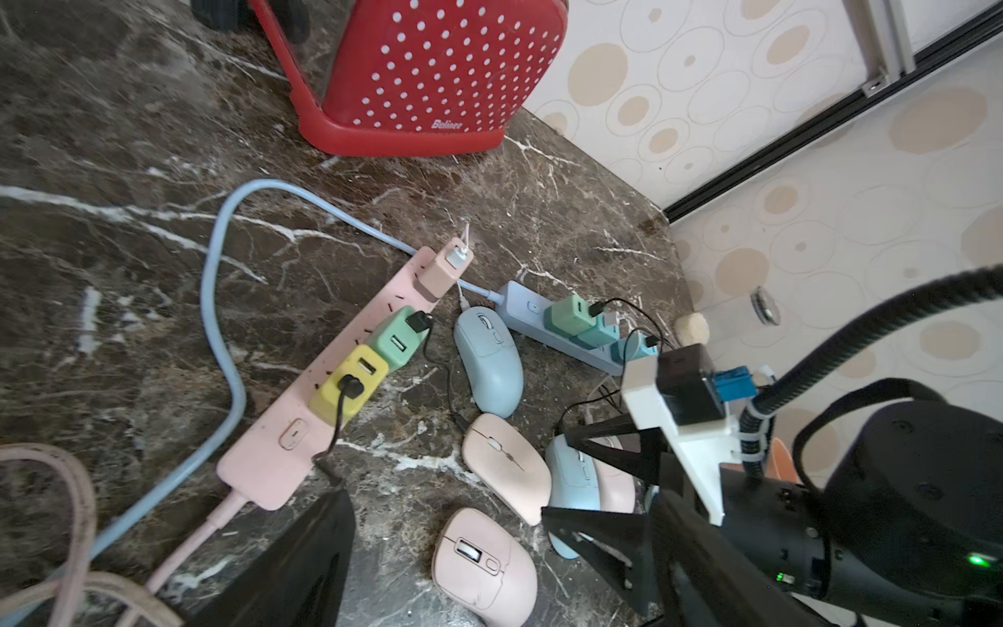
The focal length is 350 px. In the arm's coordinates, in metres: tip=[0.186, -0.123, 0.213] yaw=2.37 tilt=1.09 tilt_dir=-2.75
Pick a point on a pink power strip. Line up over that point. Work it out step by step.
Pink power strip: at (266, 464)
Going straight down, the gripper lands at: (315, 509)
Offset right in the picture ≈ -0.039 m
Offset up in the picture ≈ 0.023 m
Picture right, in the arm's axes = (cos(yaw), sin(yaw)) = (cos(2.37), sin(2.37)) = (-0.717, 0.697)
Picture up, in the arm's axes = (-sin(yaw), cos(yaw)) = (-0.697, -0.717)
Move = offset right × picture right + offset up × picture up = -0.039 × (-0.717, 0.697) + 0.023 × (-0.697, -0.717) = (0.012, -0.044) m
Target = tip + move = (0.186, -0.123) + (0.012, -0.044) = (0.198, -0.167) m
Length of the move = √(0.012² + (-0.044)²) = 0.046 m
Lined up to begin with (within 0.02 m)? 0.046 ≥ 0.02, so no
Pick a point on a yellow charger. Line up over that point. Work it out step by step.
Yellow charger: at (363, 364)
Going straight down, the gripper lands at: (315, 509)
Offset right in the picture ≈ -0.004 m
Offset up in the picture ≈ 0.079 m
Picture right, in the arm's axes = (cos(yaw), sin(yaw)) = (cos(2.37), sin(2.37)) = (-0.717, 0.697)
Picture up, in the arm's axes = (-sin(yaw), cos(yaw)) = (-0.697, -0.717)
Move = offset right × picture right + offset up × picture up = -0.004 × (-0.717, 0.697) + 0.079 × (-0.697, -0.717) = (-0.052, -0.059) m
Target = tip + move = (0.186, -0.123) + (-0.052, -0.059) = (0.134, -0.182) m
Length of the move = √((-0.052)² + (-0.059)²) = 0.079 m
Lined up to begin with (within 0.02 m)? 0.079 ≥ 0.02, so no
